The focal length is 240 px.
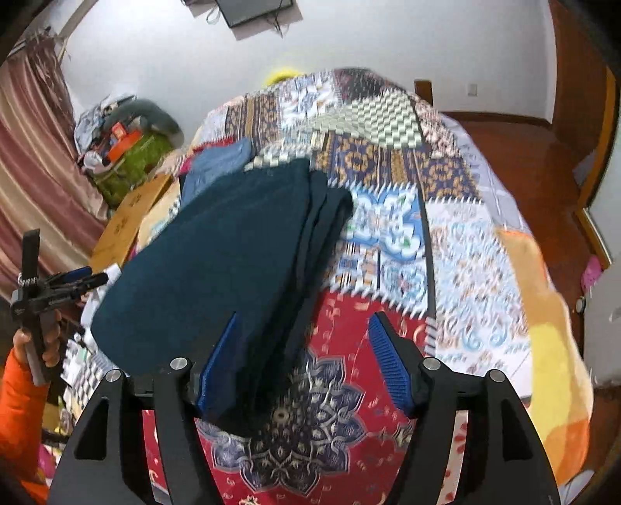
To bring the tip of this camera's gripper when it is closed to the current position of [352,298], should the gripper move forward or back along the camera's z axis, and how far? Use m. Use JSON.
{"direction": "forward", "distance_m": 0.088}

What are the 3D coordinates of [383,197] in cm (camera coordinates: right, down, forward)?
(12.0, -9.0, 34.0)

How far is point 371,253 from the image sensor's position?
0.263 metres

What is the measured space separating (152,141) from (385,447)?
1.922m

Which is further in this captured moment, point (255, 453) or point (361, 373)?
point (361, 373)

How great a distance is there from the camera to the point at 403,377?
6.8 cm

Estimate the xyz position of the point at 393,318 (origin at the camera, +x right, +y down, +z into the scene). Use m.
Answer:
(0.087, 0.058, 0.215)

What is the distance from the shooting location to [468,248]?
0.745 ft

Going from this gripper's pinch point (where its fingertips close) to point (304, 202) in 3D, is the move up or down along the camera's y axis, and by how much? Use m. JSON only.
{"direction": "up", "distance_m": 0.095}

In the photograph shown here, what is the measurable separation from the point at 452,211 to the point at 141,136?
1.828 m

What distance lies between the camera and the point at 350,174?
0.362 m

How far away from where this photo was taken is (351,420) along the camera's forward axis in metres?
0.137

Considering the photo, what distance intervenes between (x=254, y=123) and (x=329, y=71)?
29.6cm

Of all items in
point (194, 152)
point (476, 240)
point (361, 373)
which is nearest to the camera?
point (361, 373)

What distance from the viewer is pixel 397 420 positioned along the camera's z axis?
0.145 meters

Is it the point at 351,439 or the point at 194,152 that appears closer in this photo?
the point at 351,439

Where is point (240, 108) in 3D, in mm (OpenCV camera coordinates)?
(-214, -508, 685)

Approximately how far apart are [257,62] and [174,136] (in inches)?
34.09

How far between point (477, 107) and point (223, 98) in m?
1.781

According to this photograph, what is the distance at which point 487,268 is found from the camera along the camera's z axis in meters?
0.202

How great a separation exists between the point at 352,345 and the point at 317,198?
16.4cm

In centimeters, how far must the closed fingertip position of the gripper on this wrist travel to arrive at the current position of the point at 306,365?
5.6

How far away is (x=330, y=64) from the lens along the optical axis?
1089mm

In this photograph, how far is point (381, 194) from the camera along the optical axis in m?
0.344

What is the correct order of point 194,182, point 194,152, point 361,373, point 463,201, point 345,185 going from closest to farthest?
1. point 361,373
2. point 463,201
3. point 345,185
4. point 194,182
5. point 194,152

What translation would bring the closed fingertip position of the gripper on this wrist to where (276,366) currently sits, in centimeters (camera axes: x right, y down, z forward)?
(-2.1, 4.1, 2.8)
